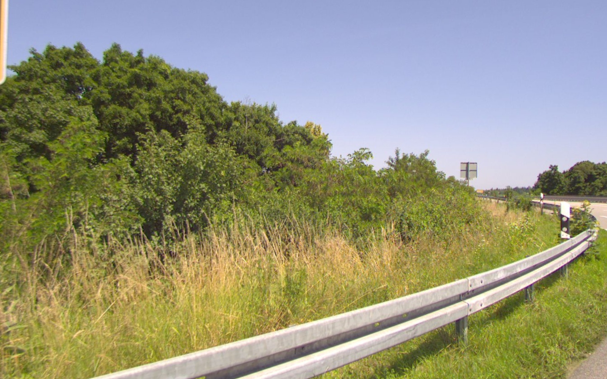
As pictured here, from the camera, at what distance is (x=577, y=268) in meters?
7.07

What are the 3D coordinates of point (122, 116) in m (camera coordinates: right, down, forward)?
(-11.83, -4.56, 29.13)

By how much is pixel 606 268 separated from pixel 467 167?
45.9 m

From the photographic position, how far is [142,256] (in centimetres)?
753

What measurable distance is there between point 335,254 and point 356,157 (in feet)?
12.4

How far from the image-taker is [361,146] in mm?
11372

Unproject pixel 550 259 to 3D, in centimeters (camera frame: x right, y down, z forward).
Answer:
(318, 86, 583)

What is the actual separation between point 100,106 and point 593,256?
1373 inches

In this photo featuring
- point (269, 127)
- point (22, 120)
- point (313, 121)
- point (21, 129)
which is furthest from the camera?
point (313, 121)

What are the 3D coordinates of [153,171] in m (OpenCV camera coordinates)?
(-2.51, -0.29, 7.47)

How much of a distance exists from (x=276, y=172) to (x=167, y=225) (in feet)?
15.5

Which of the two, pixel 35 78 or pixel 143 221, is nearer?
pixel 143 221

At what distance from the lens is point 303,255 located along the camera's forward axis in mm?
8237

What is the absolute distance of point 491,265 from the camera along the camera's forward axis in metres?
8.34

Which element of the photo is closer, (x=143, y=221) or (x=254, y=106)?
(x=143, y=221)

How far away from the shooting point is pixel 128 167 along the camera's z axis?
25.4 feet

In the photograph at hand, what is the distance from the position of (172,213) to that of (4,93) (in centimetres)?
3659

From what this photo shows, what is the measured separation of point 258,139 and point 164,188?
2935 cm

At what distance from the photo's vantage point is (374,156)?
1138 cm

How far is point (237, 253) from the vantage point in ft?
22.2

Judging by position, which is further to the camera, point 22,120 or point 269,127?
point 269,127

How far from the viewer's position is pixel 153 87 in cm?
3052

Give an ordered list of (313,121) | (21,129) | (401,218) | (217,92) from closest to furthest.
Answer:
(401,218) < (21,129) < (217,92) < (313,121)
